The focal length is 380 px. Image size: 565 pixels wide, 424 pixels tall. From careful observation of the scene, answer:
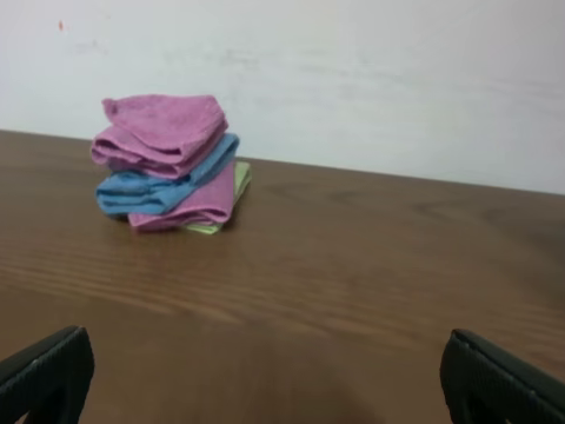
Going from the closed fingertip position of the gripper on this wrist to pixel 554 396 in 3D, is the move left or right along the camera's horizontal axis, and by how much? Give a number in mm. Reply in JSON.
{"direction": "right", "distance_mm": 50}

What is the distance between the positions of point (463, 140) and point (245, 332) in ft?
1.58

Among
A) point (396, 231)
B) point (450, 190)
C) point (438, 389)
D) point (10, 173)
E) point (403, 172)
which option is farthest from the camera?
point (403, 172)

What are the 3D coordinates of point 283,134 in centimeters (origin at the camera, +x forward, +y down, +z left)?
(63.7, -12.8, 0.0)

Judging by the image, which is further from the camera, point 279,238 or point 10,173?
point 10,173

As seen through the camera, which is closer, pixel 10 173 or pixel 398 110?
pixel 10 173

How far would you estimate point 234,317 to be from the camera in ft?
1.08

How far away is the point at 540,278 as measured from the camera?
0.42 m

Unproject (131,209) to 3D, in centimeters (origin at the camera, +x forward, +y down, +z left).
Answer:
(40.7, -0.3, 16.4)

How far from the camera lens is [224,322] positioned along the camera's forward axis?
1.058ft

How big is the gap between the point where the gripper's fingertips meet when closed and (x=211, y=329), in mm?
235

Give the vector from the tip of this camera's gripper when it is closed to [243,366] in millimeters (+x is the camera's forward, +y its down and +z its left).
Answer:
(192, 83, 24)

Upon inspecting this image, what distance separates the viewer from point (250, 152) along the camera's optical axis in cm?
65.5

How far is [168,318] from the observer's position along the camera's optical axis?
32.0 cm

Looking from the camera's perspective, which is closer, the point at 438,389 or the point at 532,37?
the point at 438,389

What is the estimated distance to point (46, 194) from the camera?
1.560 ft

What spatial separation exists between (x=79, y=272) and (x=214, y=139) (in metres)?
0.20

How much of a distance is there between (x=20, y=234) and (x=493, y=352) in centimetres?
45.6

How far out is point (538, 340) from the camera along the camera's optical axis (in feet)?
1.12

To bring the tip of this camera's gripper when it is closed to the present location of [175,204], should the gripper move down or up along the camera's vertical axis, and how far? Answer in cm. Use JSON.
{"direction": "up", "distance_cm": 4.2}

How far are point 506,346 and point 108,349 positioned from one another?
0.33m

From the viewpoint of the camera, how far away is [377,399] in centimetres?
27.5

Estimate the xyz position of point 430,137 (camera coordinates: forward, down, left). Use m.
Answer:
(0.617, -0.118, -0.233)

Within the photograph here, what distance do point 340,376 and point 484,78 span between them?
1.627 ft

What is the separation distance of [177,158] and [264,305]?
0.17m

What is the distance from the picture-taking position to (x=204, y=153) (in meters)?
0.42

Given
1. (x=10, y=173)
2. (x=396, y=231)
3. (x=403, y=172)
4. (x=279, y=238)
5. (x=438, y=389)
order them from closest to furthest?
(x=438, y=389), (x=279, y=238), (x=396, y=231), (x=10, y=173), (x=403, y=172)
